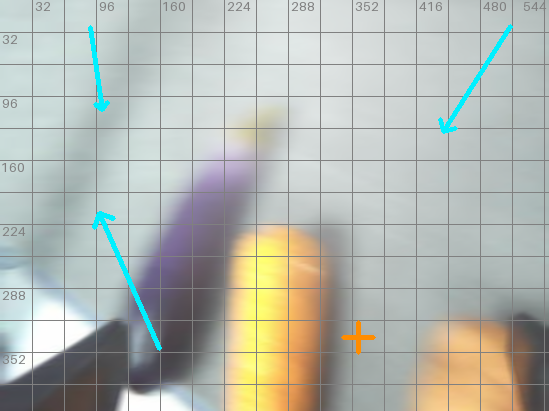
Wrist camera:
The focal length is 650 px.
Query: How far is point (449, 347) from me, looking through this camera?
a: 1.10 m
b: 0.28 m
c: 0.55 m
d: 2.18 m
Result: b
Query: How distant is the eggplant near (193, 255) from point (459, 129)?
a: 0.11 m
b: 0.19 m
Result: b
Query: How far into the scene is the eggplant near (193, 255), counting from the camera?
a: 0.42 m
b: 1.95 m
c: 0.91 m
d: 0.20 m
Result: a
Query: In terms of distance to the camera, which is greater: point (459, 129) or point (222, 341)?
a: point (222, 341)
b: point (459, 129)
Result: a
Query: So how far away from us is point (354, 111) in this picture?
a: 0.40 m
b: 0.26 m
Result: a
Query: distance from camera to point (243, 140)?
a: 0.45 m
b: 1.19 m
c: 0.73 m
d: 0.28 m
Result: a
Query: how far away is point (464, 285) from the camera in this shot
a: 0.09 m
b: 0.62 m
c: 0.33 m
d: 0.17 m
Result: c
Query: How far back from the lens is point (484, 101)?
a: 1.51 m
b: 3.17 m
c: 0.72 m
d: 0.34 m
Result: d
